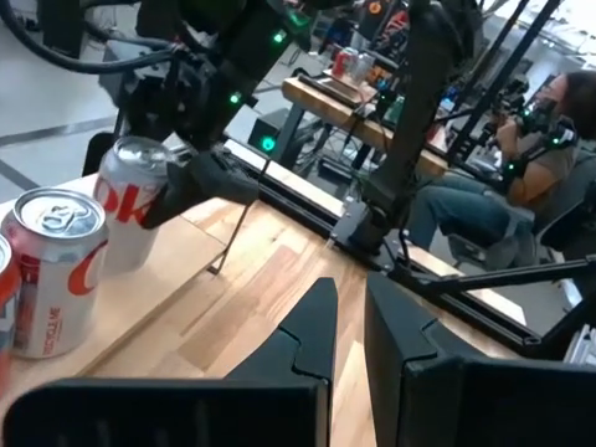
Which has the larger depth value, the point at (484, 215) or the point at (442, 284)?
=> The point at (484, 215).
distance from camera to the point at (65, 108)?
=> Approximately 259 centimeters.
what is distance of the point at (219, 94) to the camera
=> Approximately 32 centimeters.
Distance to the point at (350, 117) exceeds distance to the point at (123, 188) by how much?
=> Approximately 138 centimeters.
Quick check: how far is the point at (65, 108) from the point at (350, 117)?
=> Approximately 196 centimeters.
